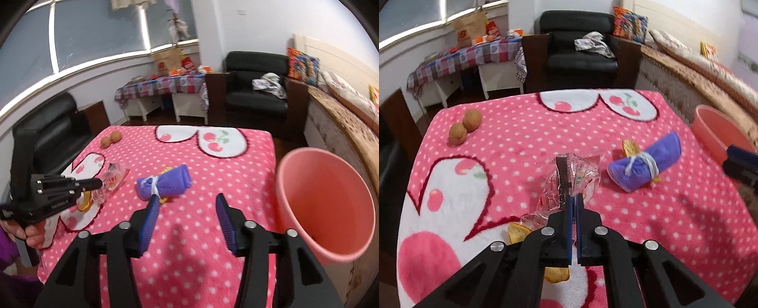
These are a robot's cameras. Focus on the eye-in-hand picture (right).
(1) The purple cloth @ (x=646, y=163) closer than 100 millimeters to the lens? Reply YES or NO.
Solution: NO.
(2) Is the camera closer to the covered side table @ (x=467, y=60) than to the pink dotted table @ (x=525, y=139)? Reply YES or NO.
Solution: NO.
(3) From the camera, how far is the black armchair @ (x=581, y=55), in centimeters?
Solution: 111.7 centimeters.
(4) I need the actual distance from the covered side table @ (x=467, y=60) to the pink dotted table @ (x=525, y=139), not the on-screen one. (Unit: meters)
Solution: 1.320 meters.
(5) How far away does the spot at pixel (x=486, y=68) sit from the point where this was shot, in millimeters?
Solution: 1109 millimeters.
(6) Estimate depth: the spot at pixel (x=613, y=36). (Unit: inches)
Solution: 47.3 inches.
